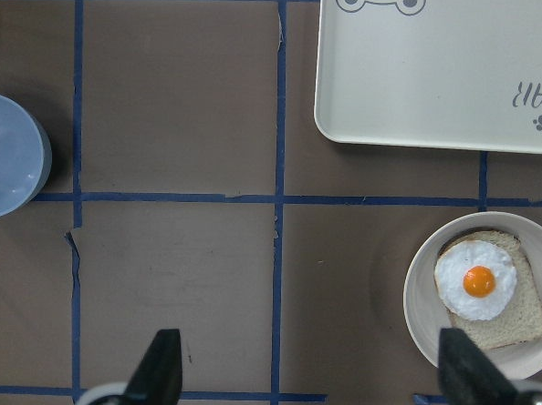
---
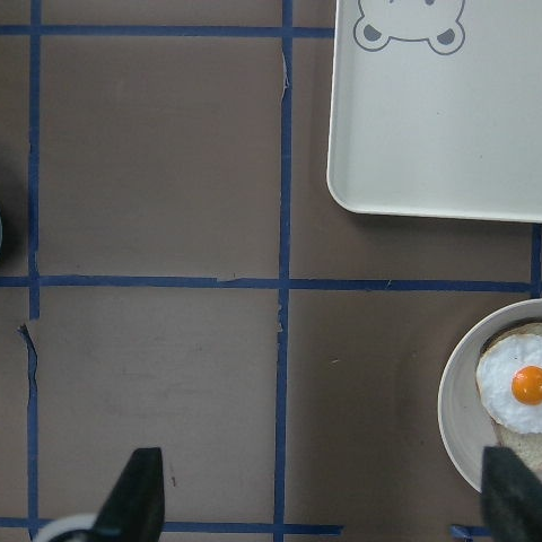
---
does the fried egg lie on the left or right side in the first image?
right
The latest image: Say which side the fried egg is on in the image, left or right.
right
